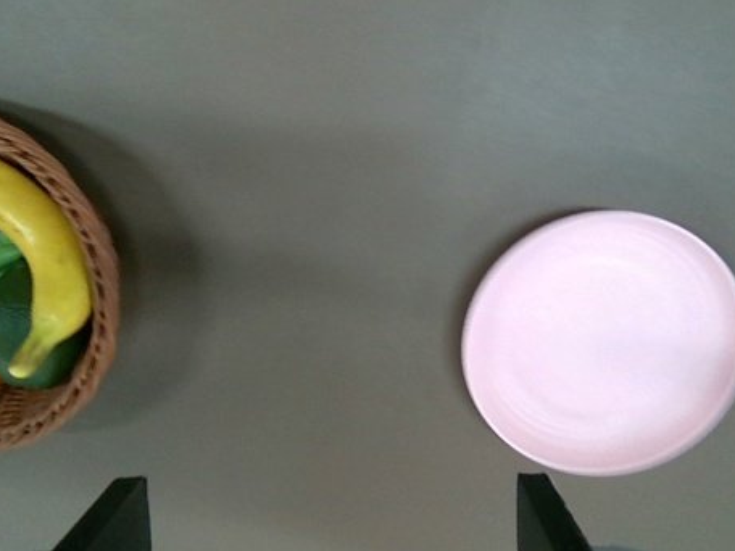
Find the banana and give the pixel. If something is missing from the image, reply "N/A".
(2, 216)
